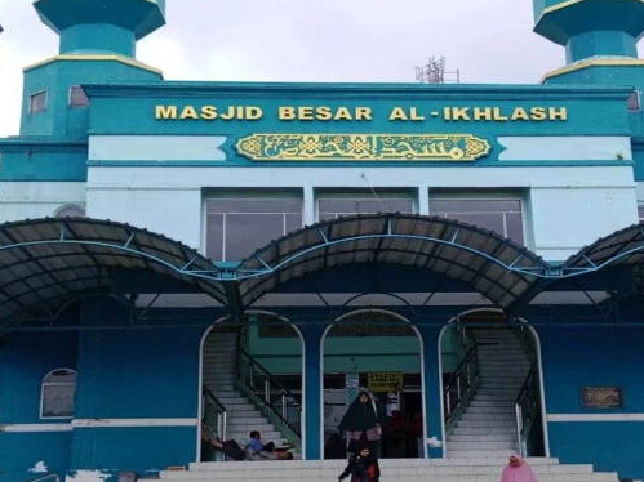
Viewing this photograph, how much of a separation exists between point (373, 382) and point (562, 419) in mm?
4972

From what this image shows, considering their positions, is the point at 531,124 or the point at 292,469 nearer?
the point at 292,469

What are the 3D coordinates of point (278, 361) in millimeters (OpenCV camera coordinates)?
(-1003, 2792, 24050)

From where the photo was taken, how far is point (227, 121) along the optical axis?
21012mm

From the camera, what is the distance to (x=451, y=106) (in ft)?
69.7

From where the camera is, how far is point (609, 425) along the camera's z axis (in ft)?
62.2

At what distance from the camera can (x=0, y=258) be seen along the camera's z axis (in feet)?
55.8

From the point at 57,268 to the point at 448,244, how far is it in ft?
22.1

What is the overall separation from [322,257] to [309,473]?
12.1 feet

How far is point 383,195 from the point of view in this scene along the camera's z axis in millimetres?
20804

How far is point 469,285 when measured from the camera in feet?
63.1

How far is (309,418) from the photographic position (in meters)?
19.2

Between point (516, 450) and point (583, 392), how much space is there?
1.74 m

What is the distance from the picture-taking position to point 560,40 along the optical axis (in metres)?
27.3

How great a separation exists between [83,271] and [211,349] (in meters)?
4.54

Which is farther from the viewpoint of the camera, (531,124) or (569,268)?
(531,124)

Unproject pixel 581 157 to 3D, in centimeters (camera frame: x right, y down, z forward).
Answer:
(528, -169, 2091)

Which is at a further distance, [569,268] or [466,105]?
[466,105]

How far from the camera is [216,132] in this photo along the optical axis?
20942mm

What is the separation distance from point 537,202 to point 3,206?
36.2ft

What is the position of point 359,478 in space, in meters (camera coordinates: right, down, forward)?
(0.56, 3.55, 15.42)
